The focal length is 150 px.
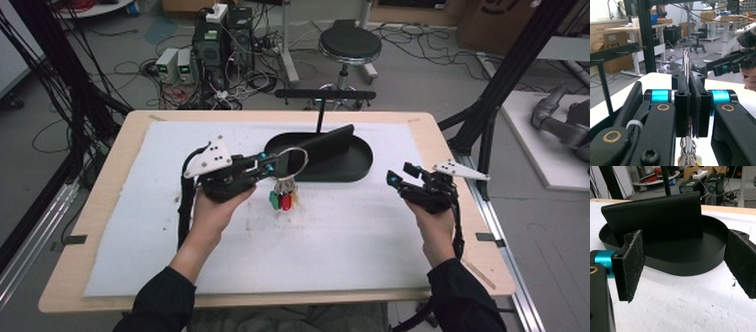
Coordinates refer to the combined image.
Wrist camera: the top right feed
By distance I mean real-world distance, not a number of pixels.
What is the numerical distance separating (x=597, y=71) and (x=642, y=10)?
71.01 inches

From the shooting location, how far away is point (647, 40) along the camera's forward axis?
133.6cm

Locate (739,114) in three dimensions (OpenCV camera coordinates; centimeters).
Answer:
(3.0, 1.4, 6.8)

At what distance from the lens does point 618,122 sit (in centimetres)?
24.8

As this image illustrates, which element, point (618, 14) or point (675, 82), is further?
point (618, 14)

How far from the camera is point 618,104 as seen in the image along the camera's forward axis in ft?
1.616

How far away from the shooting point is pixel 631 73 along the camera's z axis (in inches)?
93.36

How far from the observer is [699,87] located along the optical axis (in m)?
0.090

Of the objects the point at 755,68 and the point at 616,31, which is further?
the point at 616,31

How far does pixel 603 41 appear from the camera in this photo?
2.362 metres

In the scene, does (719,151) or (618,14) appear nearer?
(719,151)

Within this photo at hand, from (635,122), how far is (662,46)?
2.679 metres

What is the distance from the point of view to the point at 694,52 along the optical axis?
3481mm

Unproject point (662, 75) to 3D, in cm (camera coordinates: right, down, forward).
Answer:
(-4.8, -3.5, 72.6)

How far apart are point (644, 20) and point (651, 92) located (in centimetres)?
130.7

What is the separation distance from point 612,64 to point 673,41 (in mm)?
1942

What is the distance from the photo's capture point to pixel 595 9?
2731 millimetres
